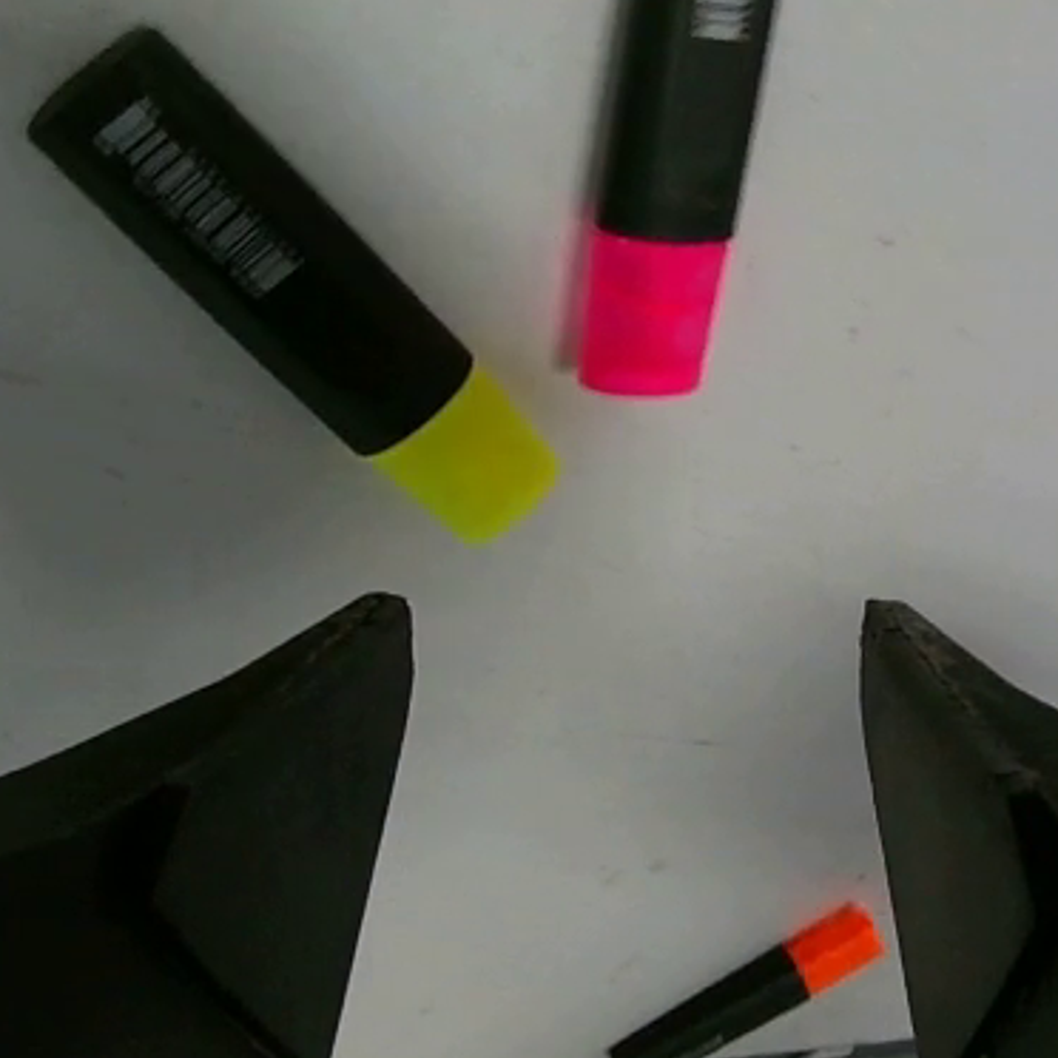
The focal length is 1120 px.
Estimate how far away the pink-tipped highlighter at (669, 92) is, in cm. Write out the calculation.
Physical span: about 2.5 cm
Edge pixels: (612, 82), (754, 109)
Apparent span = sqrt((754 - 612)^2 + (109 - 82)^2) = 145 px
Depth = focal length * physical span / apparent span = 1120 * 2.5 / 145 = 19.3 cm
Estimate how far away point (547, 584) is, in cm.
25.5
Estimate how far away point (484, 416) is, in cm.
20.7
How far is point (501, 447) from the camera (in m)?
0.212
